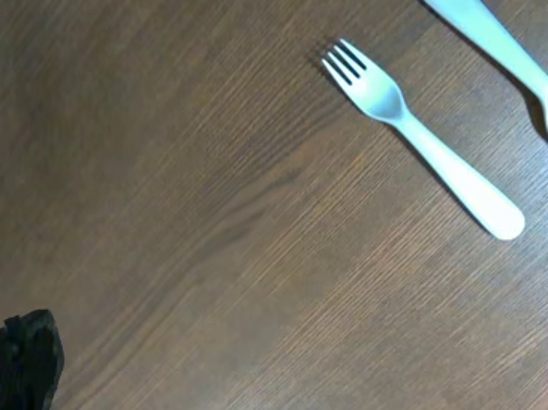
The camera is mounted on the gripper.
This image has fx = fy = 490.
How far is the white fork at (364,81) laterally from where the fingertips are?
=> 4.0 cm right
How far is it, along the gripper's heading, from the fingertips to the white fork at (364,81)?
=> 21.3 cm
